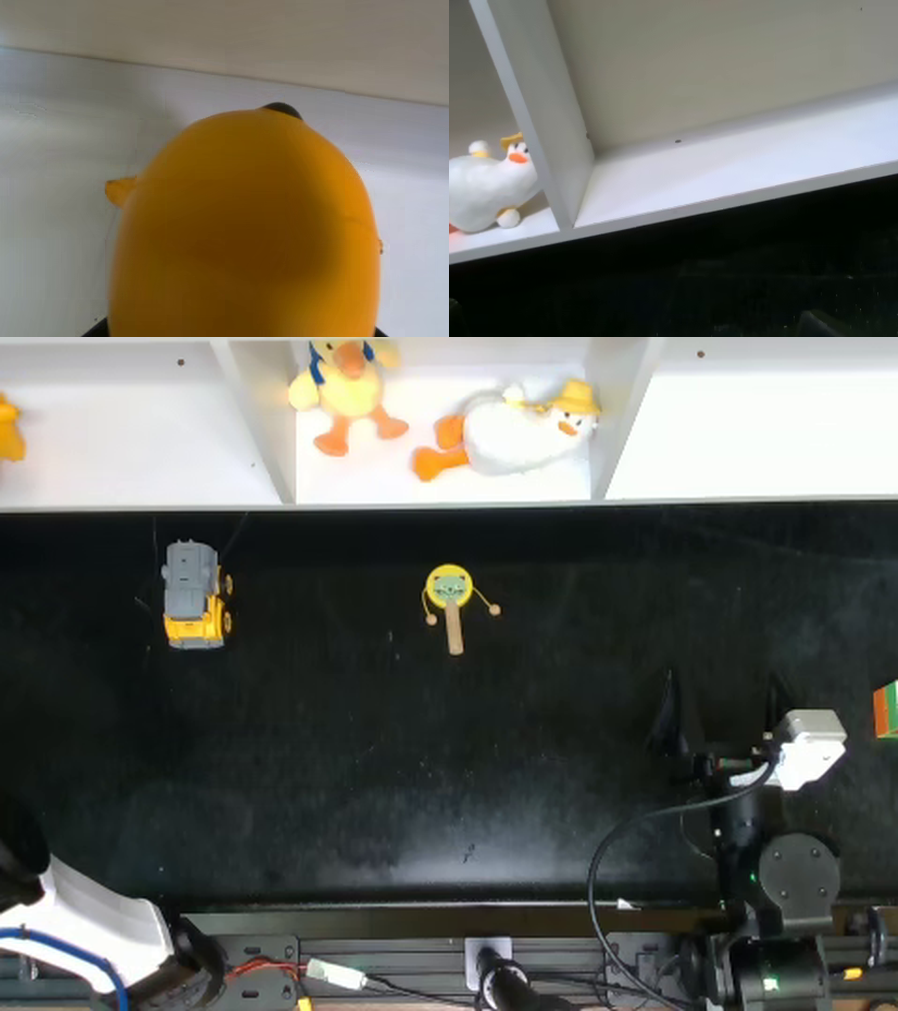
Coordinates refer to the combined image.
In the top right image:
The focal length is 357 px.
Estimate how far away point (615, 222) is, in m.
0.318
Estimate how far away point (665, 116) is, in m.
0.464
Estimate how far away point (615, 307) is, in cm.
34.7
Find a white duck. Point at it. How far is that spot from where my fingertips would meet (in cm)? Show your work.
Where the fingertips would meet: at (635, 309), depth ≈ 9.9 cm
White duck: at (484, 191), depth ≈ 33.6 cm
Ahead = object depth - fingertip depth = 33.6 - 9.9 = 23.7 cm
Right of the fingertips ≈ -14.2 cm
Down from the fingertips ≈ -3.8 cm
Total distance = sqrt(ahead^2 + right^2 + down^2) = sqrt(23.7^2 + (-14.2)^2 + (-3.8)^2) = 27.9 cm
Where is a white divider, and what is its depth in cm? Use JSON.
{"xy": [543, 109], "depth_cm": 31.5}
